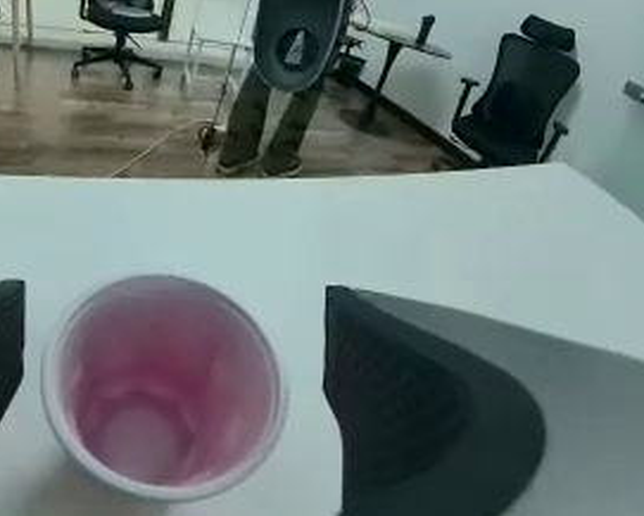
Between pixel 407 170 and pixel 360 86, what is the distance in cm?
140.0

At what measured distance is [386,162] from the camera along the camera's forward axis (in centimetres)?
249.5

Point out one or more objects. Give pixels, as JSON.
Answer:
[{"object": "upright pink cup", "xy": [162, 381]}]

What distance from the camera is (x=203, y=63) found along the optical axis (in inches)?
104.01

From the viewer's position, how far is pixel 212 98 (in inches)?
86.97

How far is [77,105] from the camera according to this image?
1555 millimetres

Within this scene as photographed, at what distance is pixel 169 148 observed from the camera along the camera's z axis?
1661 mm

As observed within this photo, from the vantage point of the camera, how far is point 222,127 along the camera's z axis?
1.886m

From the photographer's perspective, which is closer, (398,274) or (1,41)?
(398,274)

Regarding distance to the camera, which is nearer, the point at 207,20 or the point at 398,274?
the point at 398,274

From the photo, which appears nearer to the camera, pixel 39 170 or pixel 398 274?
pixel 398 274

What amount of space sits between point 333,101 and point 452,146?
3.341 feet

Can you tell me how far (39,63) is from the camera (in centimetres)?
167.0

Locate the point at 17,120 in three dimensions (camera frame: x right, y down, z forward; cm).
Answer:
(-147.5, -59.5, 126.2)

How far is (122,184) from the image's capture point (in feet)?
0.930

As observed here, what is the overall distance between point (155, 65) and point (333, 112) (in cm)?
144.7

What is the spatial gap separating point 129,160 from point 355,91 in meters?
2.529

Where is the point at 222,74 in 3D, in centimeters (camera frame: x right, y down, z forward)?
(-73.2, -144.2, 257.9)
